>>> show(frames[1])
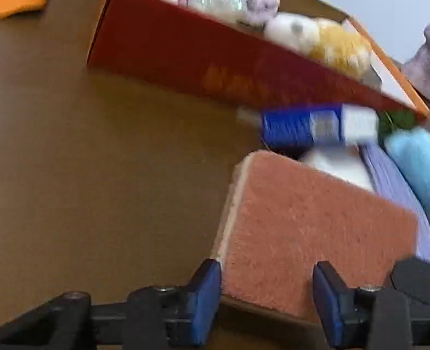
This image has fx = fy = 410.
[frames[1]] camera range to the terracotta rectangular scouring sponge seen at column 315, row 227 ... 15.8 centimetres.
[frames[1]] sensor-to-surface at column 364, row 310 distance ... 9.9 centimetres.
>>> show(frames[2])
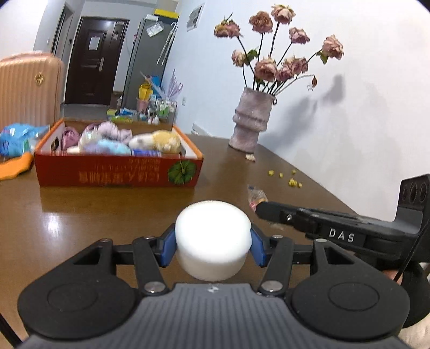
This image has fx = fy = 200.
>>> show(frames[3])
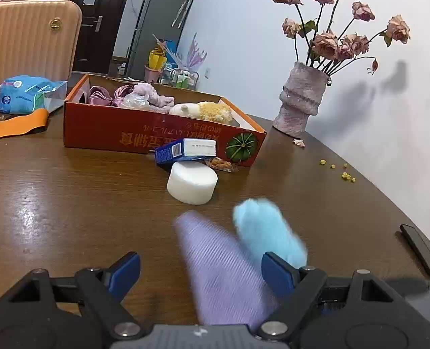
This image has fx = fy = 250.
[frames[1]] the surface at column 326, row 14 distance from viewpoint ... 51.2 centimetres.
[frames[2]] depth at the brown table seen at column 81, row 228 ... 23.4 centimetres.
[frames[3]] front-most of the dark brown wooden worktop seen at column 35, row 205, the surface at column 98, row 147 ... The dark brown wooden worktop seen at column 35, row 205.
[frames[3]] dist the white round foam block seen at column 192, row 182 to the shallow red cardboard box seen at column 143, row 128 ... 12.3 centimetres.
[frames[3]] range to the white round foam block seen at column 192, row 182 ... 29.4 centimetres.
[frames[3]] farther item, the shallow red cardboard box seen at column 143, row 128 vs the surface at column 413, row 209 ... The surface at column 413, row 209.
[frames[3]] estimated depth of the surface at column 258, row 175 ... 44.1 centimetres.
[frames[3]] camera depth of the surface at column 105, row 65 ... 408.1 centimetres.
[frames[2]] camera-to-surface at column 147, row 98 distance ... 246.0 centimetres.
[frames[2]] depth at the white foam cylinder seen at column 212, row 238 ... 12.5 centimetres.
